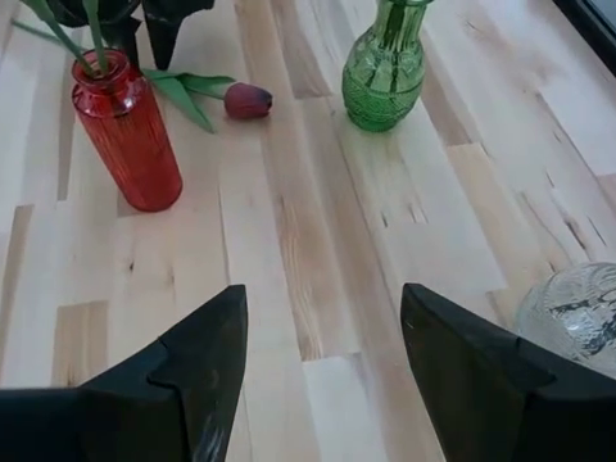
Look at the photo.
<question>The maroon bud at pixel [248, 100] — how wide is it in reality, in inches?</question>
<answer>1.2</answer>
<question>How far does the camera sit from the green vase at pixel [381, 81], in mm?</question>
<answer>353</answer>
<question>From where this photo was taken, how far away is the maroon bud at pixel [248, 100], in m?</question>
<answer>0.396</answer>
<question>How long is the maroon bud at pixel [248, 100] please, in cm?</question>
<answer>4.5</answer>
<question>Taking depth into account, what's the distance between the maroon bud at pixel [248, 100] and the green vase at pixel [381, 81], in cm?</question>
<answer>12.6</answer>
